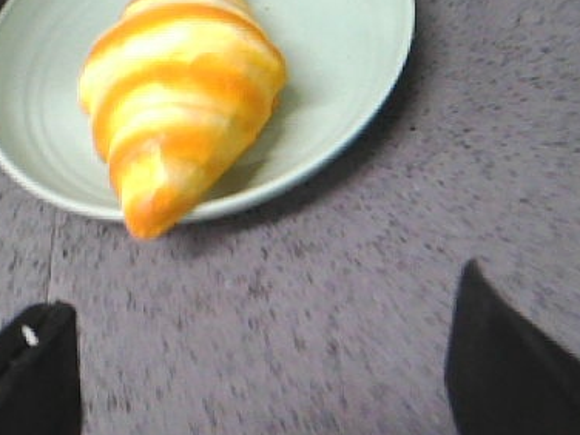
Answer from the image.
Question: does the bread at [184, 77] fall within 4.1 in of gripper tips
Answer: No.

